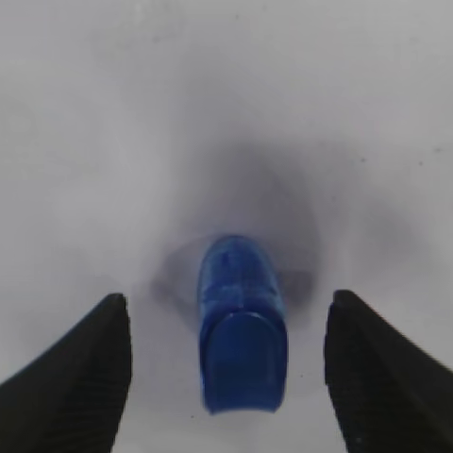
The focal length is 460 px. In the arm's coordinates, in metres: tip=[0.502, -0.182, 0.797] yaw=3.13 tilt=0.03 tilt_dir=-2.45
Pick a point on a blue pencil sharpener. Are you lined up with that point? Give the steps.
Blue pencil sharpener: at (241, 321)
Going straight down, the gripper lands at: (225, 306)
Error right in the picture ≈ 0.002 m
Error up in the picture ≈ 0.012 m, after correcting for the viewing angle (in raw pixels, the point is below the landing spot)
Picture right, in the arm's axes = (cos(yaw), sin(yaw)) = (cos(3.13), sin(3.13)) = (-1.000, 0.012)
Picture up, in the arm's axes = (-sin(yaw), cos(yaw)) = (-0.012, -1.000)
Move = error right × picture right + error up × picture up = 0.002 × (-1.000, 0.012) + 0.012 × (-0.012, -1.000) = (-0.002, -0.012) m
New position = tip + move = (0.502, -0.182) + (-0.002, -0.012) = (0.500, -0.194) m
Length of the move = √((-0.002)² + (-0.012)²) = 0.012 m
Lined up (within 0.02 m)? 0.012 < 0.02, so yes
